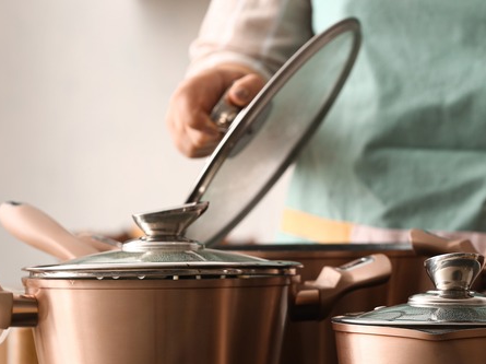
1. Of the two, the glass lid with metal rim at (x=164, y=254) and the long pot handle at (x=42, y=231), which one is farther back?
the long pot handle
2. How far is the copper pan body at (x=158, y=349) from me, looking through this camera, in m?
1.239 m
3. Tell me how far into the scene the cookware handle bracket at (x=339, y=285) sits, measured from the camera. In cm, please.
135.5 cm
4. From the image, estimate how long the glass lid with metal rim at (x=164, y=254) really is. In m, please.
0.203 m
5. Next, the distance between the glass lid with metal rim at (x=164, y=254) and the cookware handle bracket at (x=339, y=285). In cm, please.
15.7 cm
